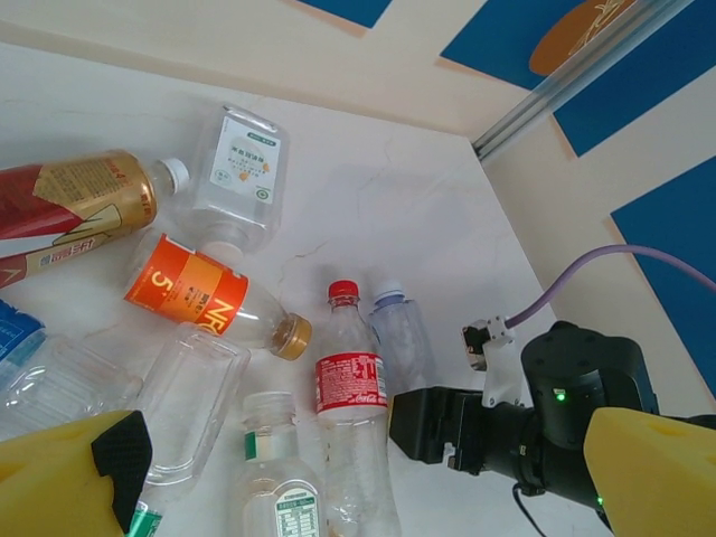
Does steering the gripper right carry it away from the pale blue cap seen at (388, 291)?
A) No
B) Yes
A
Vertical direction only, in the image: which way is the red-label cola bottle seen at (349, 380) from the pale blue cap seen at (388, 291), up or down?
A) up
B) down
B
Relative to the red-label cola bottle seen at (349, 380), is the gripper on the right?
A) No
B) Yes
B
